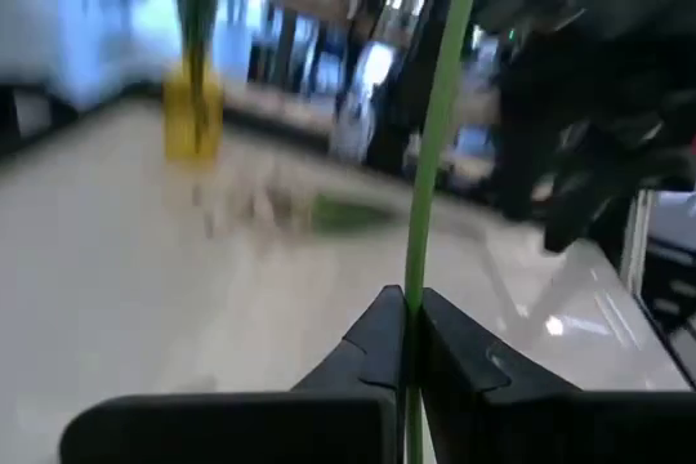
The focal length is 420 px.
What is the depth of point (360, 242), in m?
0.48
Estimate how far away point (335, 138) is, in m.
0.65
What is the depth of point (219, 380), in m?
0.29
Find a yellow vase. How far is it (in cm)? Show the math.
Pixel: (191, 139)
Endpoints: (165, 114), (221, 114)
Apparent size = 221 - 165 = 56 px
True size: about 6.0 cm
Depth = focal length * true size / apparent size = 420 * 6.0 / 56 = 45.0 cm
